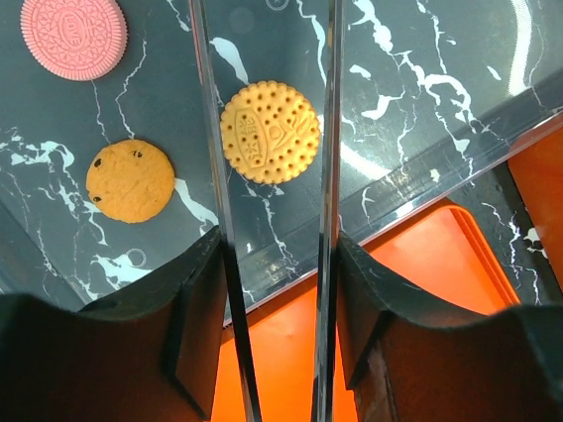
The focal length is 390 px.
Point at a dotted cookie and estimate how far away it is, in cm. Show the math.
Position in the image: (271, 132)
Opposite edges: (264, 82), (277, 183)
Span in the image = √((277 - 264)² + (183 - 82)²) = 102 px
Physical span ≈ 4.8 cm
Depth = focal length × physical span / span in the image = 390 × 4.8 / 102 = 18.4 cm
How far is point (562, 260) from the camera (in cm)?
20.5
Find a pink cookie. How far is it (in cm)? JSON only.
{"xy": [74, 28], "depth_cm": 17.4}
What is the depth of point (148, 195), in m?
0.19
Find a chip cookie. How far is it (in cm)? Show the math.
Position in the image: (130, 180)
Opposite edges: (101, 211), (161, 150)
Span in the image = √((161 - 101)² + (211 - 150)²) = 86 px
Physical span ≈ 4.3 cm
Depth = focal length × physical span / span in the image = 390 × 4.3 / 86 = 19.5 cm
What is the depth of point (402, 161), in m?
0.20
